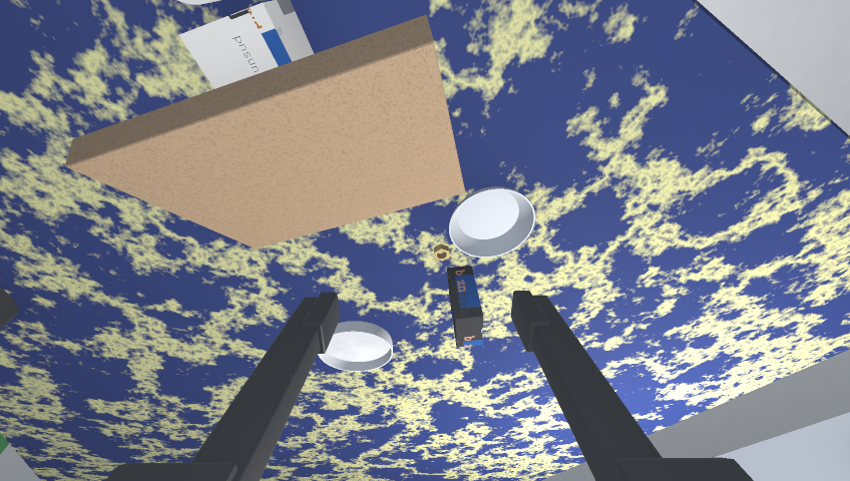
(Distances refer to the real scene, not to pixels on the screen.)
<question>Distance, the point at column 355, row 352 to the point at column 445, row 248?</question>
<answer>about 0.190 metres</answer>
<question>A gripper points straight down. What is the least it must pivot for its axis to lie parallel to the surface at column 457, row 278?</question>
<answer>about 0°</answer>
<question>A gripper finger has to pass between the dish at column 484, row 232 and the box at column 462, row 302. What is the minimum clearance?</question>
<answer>about 0.024 metres</answer>
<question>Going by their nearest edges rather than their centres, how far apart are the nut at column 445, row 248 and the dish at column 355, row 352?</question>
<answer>about 0.119 metres</answer>
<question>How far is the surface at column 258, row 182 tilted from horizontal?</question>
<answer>about 29°</answer>
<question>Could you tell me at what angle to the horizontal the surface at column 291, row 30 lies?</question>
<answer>about 90°</answer>
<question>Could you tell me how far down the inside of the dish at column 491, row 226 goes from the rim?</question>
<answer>about 0.014 metres</answer>
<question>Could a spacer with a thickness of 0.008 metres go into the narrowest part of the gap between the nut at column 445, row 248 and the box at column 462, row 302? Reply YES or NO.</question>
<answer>YES</answer>
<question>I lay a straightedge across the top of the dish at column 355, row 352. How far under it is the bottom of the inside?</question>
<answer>about 0.011 metres</answer>
